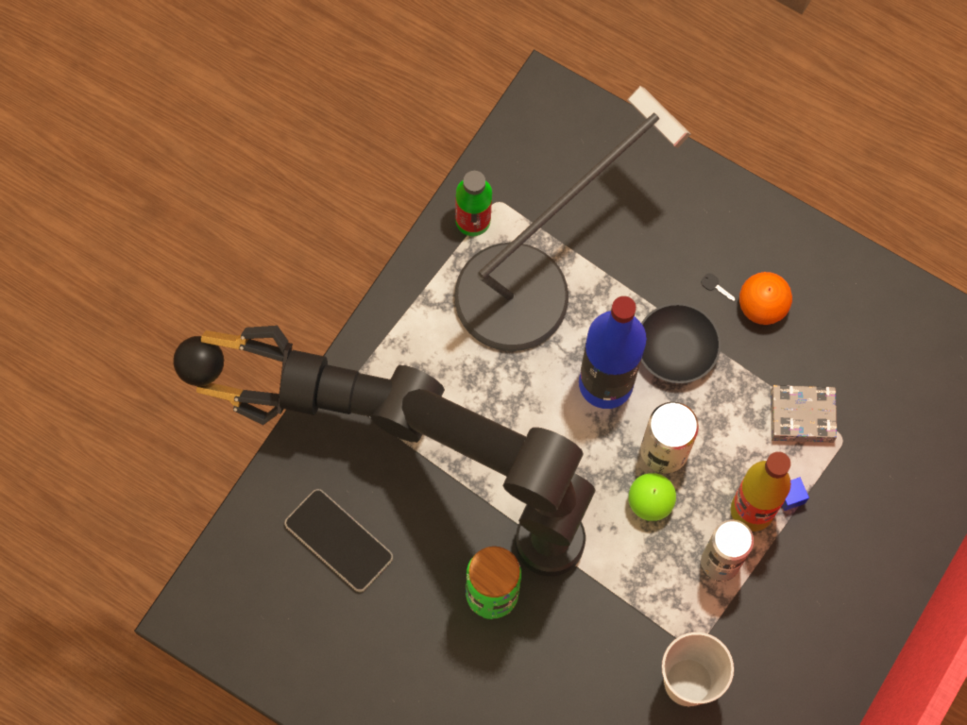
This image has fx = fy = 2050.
From the lens, the bowl at column 680, row 343 is about 2.83 m away.
Seen from the camera, the bottle at column 473, row 204 lies at a depth of 2.78 m.
Going straight from the bowl at column 680, row 343 to the can at column 669, row 437 covers 0.21 m.
As the crow flies, the point at column 267, row 362 to the key at column 713, row 284 is 1.10 m.
In the depth comparison of the point at column 267, row 362 and the point at column 567, row 548, the closer one is the point at column 567, row 548.
From where the picture was taken, the can at column 669, row 437 is about 2.66 m away.
The key at column 713, row 284 has a depth from the camera of 2.86 m.
